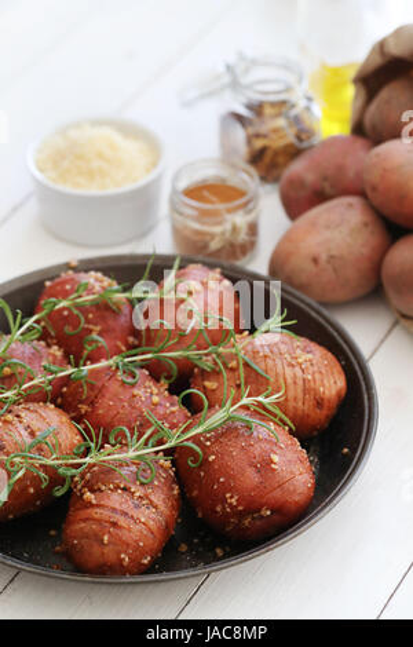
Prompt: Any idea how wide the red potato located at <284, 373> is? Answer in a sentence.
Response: For the red potato located at <284, 373>, the width is 2.2 inches.

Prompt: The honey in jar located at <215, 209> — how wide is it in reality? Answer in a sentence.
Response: The width of the honey in jar located at <215, 209> is 2.3 inches.

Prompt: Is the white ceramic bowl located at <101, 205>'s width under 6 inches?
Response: yes

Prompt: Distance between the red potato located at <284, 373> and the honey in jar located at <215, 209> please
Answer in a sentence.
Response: Measured in 3D, the distance from the red potato located at <284, 373> to the honey in jar located at <215, 209> is 6.5 inches.

